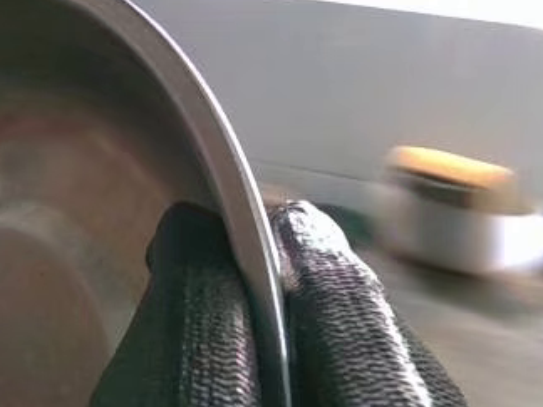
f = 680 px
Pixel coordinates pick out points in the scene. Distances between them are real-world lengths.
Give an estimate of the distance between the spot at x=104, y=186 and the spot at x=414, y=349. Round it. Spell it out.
Nine centimetres
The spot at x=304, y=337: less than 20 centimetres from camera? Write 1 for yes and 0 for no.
1
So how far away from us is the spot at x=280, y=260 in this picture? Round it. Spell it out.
Eight centimetres
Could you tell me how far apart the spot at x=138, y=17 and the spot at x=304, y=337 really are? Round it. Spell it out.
Five centimetres
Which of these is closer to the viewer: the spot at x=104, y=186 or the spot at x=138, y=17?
The spot at x=138, y=17
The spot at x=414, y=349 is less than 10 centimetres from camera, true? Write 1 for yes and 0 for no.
1
